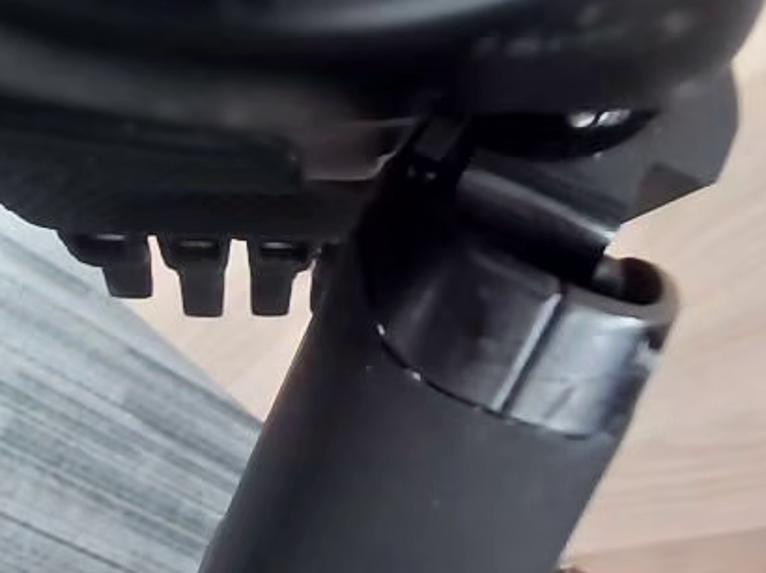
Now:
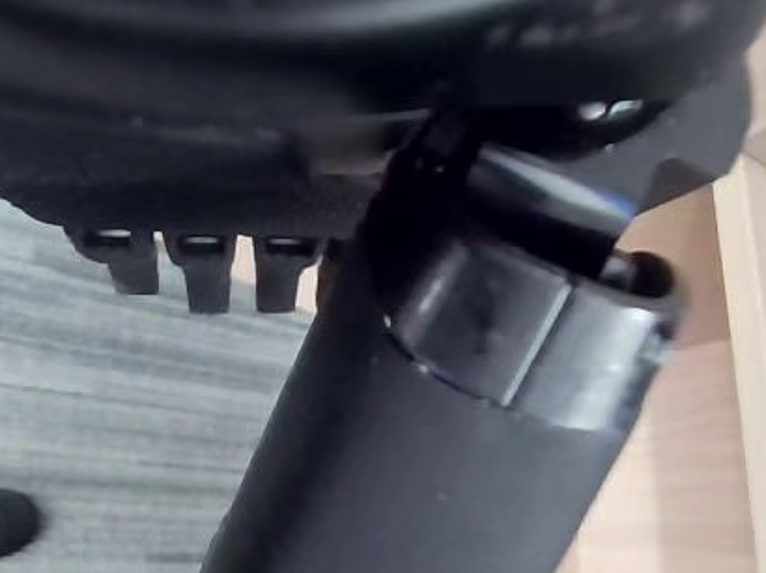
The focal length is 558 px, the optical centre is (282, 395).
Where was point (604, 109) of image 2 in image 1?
on the gripper
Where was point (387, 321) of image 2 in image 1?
on the gripper
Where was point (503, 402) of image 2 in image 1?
moved
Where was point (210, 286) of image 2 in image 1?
on the gripper
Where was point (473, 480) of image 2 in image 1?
moved
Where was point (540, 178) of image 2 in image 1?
moved
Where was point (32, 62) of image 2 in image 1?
on the gripper
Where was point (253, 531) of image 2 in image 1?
on the gripper
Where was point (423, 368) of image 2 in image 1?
moved
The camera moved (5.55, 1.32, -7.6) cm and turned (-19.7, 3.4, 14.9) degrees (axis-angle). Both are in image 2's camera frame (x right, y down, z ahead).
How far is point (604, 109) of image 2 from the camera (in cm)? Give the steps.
In image 1: it moves with the camera, so can't triangulate
Depth by eye ≈ 4.7 cm
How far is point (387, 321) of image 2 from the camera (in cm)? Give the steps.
In image 1: it moves with the camera, so can't triangulate
Depth by eye ≈ 4.2 cm
